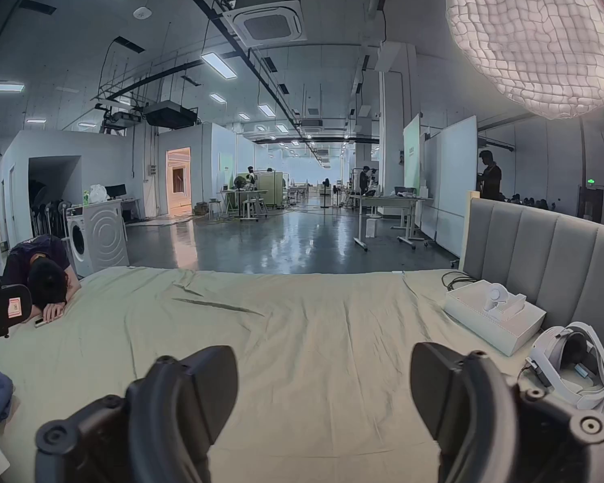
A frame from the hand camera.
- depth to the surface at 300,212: 6607 millimetres
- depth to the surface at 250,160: 7279 millimetres
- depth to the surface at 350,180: 6787 millimetres
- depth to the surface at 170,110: 5352 millimetres
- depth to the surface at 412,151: 3738 millimetres
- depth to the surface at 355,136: 6900 millimetres
